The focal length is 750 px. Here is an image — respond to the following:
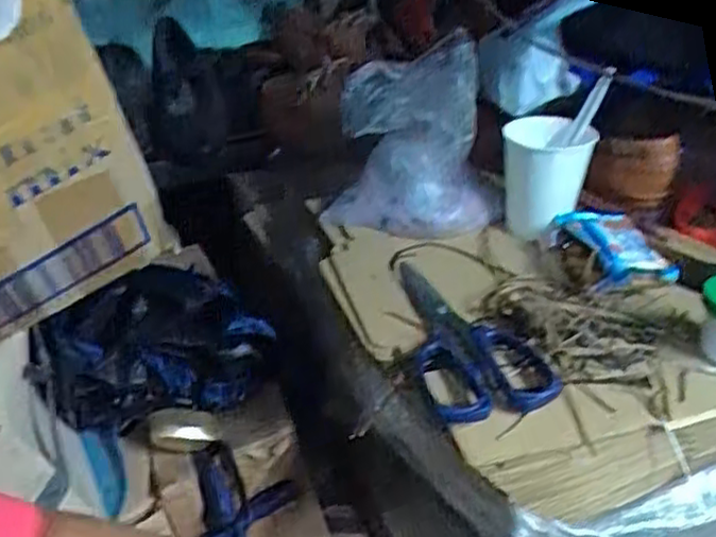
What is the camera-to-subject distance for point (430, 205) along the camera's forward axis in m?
0.617

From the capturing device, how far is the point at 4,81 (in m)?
0.363

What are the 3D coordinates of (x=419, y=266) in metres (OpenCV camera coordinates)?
(0.047, -0.001, 0.577)

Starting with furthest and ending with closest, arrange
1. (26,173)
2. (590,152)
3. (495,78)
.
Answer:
(495,78)
(590,152)
(26,173)

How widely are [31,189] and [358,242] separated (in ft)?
0.874

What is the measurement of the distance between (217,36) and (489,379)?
816 mm

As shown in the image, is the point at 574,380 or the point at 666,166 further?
the point at 666,166

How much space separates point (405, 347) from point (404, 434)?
5.8 centimetres

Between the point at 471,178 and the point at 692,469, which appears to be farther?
the point at 471,178

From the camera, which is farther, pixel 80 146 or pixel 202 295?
pixel 202 295

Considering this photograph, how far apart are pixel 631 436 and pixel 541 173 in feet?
0.749

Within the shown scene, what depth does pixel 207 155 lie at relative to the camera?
842mm

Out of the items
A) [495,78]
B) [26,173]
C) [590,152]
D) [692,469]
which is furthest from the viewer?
[495,78]

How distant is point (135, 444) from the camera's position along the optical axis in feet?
1.975

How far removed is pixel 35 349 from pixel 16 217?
121 mm

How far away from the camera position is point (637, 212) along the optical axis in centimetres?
62.3

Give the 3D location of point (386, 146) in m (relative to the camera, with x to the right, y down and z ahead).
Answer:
(0.023, -0.101, 0.623)

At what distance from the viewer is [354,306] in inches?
22.11

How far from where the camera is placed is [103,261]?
1.585 ft

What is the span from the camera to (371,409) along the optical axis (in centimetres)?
49.3

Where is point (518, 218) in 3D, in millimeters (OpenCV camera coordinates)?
(132, -41, 614)

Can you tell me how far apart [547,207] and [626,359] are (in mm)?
160

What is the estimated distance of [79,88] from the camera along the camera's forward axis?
403mm
